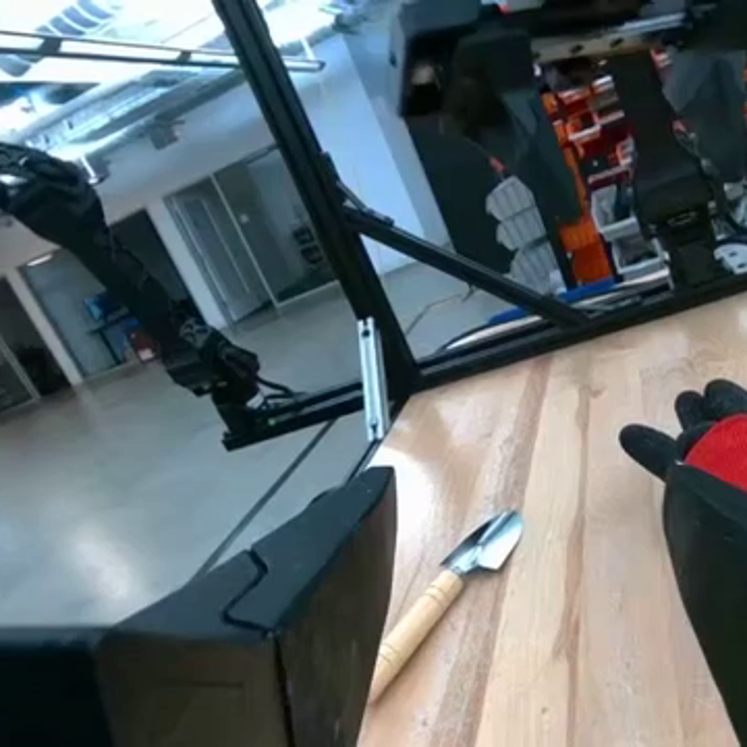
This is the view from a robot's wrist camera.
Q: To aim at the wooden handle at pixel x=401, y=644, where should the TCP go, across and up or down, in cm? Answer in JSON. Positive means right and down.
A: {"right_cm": -5, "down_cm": 22}
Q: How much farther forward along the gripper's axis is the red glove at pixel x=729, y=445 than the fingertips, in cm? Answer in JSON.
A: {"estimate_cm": 21}
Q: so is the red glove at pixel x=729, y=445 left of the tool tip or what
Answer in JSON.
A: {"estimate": false}
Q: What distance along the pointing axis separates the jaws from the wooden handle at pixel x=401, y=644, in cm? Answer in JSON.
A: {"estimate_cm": 20}
